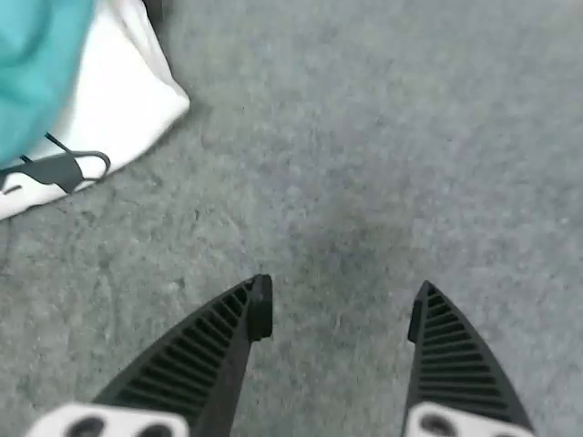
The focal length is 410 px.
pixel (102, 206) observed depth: 26 cm
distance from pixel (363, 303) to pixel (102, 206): 19 cm
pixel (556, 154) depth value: 38 cm
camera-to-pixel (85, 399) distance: 23 cm
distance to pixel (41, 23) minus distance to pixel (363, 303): -7 cm
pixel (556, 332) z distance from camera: 32 cm
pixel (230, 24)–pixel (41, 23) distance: 15 cm
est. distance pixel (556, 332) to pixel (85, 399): 34 cm
